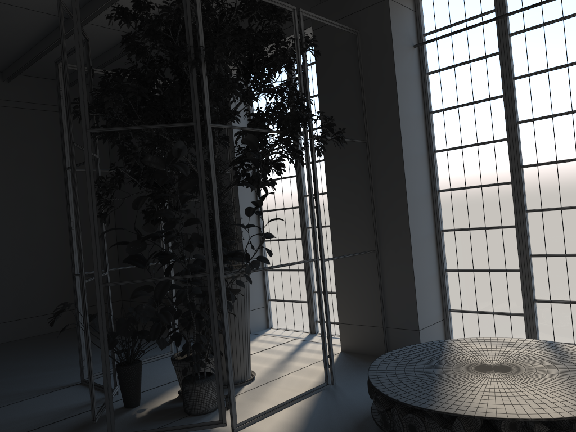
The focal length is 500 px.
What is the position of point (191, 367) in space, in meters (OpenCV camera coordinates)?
(-0.84, 1.32, 4.35)

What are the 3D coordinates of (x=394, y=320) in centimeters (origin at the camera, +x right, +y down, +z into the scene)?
(109, 106, 509)

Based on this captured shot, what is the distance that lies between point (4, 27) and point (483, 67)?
5877 millimetres

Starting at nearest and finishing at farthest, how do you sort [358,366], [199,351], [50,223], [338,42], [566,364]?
[566,364] → [199,351] → [358,366] → [338,42] → [50,223]

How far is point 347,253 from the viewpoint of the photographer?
5.44m

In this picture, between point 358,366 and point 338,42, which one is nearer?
point 358,366

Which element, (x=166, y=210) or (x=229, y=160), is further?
(x=229, y=160)

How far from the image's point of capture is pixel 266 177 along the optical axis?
446cm

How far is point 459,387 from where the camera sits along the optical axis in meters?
3.10

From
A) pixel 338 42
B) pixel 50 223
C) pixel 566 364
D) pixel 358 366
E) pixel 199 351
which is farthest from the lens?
pixel 50 223

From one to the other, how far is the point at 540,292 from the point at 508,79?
2.03 meters

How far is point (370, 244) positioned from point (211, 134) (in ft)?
7.55

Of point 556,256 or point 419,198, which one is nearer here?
point 556,256

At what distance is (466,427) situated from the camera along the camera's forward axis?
272cm

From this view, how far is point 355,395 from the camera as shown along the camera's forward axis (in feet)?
13.6

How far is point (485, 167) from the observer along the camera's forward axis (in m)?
4.95

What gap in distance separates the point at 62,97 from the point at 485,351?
15.7 ft

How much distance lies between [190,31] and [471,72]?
9.48 feet

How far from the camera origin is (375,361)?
12.4 ft

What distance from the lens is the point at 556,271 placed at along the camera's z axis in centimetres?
455

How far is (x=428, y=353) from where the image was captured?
153 inches

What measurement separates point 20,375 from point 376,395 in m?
4.48

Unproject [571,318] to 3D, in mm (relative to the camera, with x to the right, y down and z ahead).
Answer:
(2550, 917, 4482)
